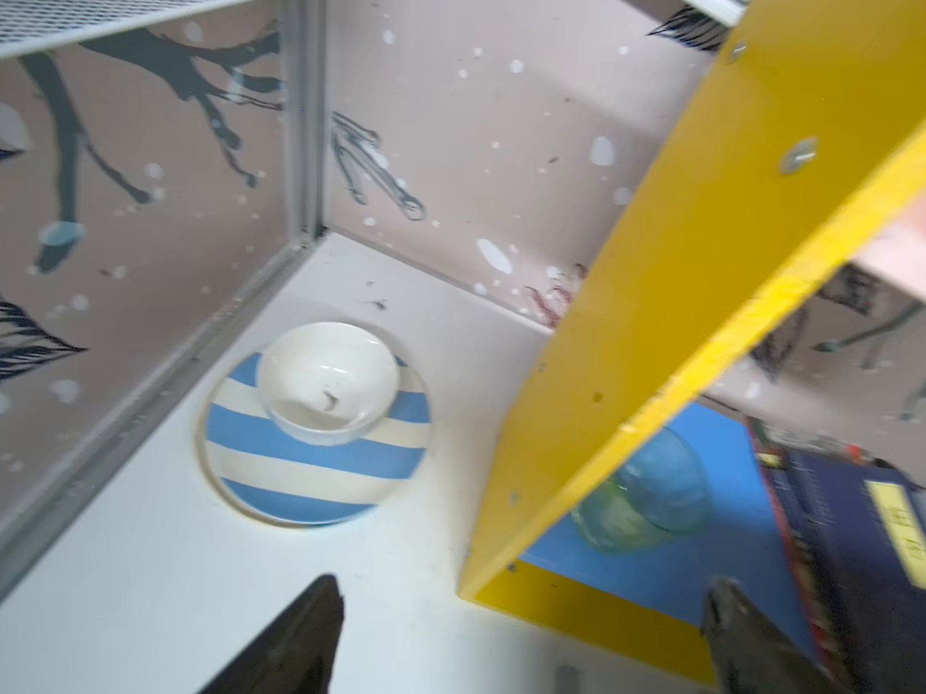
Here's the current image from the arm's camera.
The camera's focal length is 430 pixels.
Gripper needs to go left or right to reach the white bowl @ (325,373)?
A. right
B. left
B
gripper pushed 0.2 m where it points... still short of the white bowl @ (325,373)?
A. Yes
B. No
A
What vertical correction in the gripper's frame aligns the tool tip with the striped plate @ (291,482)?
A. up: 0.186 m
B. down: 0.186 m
B
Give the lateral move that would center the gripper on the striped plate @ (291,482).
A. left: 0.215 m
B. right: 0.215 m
A
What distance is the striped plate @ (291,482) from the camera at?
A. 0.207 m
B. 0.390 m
B
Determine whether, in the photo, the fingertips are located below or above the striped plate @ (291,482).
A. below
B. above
A
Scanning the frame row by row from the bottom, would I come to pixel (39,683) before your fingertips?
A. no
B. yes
B
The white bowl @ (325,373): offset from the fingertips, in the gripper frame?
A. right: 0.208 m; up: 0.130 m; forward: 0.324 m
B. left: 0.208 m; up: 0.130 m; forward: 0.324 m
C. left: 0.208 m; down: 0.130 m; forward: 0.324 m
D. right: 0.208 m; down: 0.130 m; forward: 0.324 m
C
